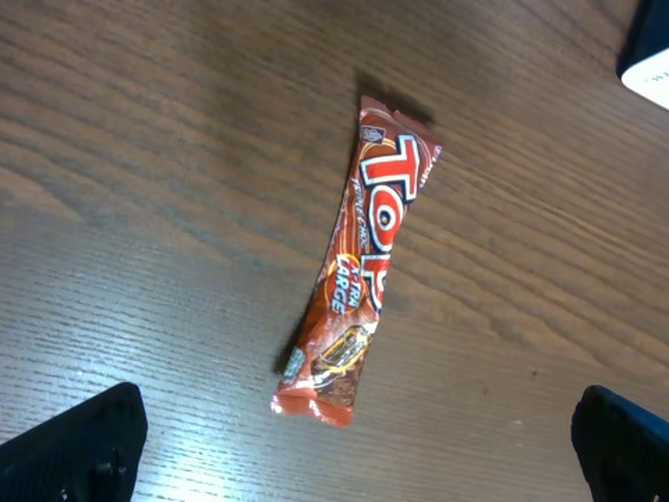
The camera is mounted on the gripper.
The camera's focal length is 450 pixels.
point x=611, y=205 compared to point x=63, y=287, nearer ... Point x=63, y=287
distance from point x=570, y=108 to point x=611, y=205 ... 2.9 in
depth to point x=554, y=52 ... 10.8 in
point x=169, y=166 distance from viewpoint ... 9.1 in
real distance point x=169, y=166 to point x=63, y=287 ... 3.1 in
